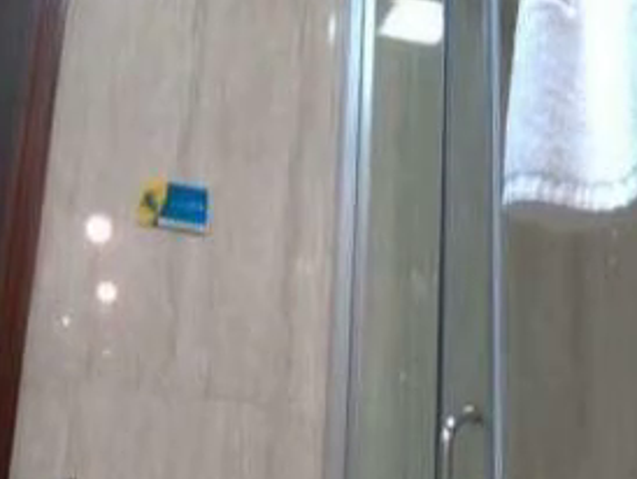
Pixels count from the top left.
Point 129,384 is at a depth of 3.9 ft.
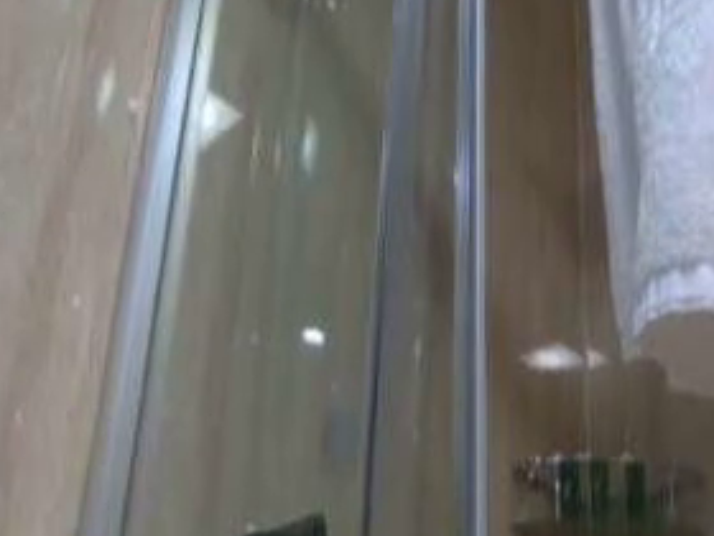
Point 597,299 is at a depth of 4.8 ft.
